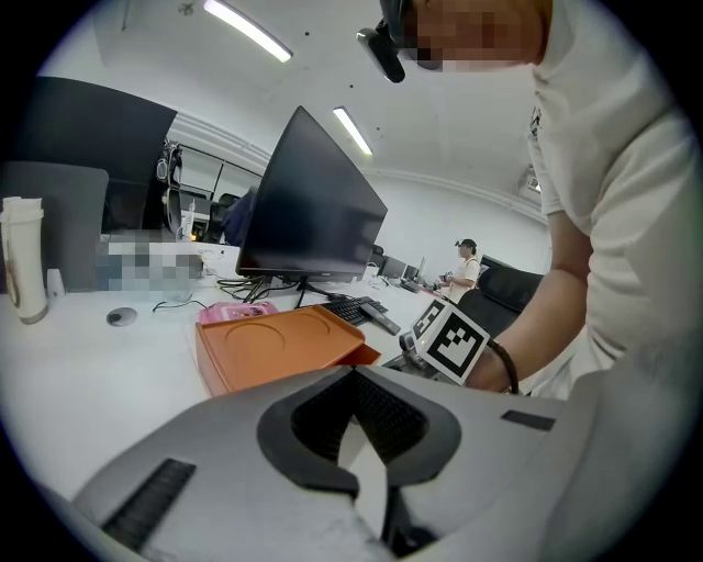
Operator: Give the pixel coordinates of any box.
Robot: (279, 343)
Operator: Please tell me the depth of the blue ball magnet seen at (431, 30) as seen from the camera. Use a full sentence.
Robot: I don't see any blue ball magnet in this image.
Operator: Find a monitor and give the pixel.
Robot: (312, 209)
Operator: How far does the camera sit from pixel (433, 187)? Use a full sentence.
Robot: From the lens, pixel (433, 187) is about 121.3 in away.
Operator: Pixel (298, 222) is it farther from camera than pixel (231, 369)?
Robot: yes
